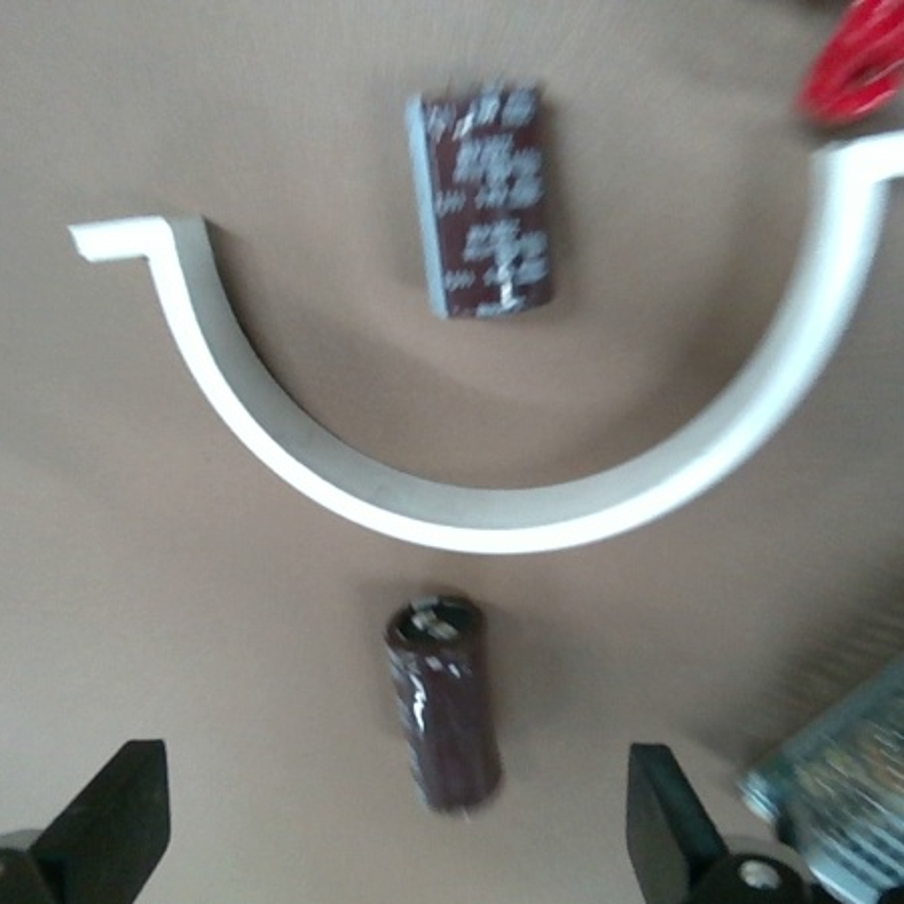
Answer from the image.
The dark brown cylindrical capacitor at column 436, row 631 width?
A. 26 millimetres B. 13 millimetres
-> A
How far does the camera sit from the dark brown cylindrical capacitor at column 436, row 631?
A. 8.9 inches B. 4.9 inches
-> A
